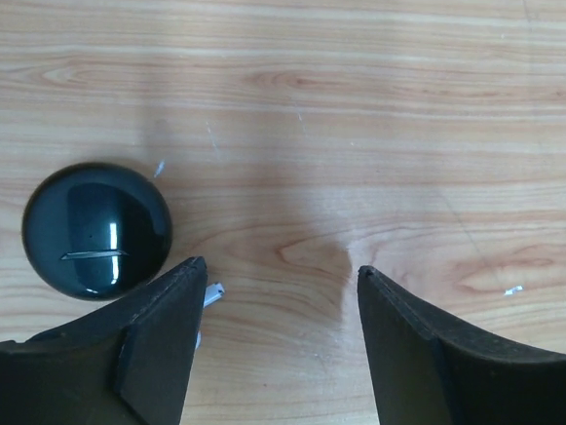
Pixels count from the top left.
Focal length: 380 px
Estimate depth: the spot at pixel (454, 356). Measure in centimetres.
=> About 6.4 centimetres.
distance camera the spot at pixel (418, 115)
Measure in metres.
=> Roughly 0.159 metres.
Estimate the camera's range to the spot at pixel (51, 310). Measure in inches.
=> Its depth is about 5.7 inches.
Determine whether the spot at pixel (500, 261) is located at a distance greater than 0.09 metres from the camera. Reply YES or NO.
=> YES
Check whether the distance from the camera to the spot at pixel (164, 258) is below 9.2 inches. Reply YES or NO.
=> YES
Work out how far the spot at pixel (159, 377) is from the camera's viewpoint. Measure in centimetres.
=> 9.6 centimetres, roughly.
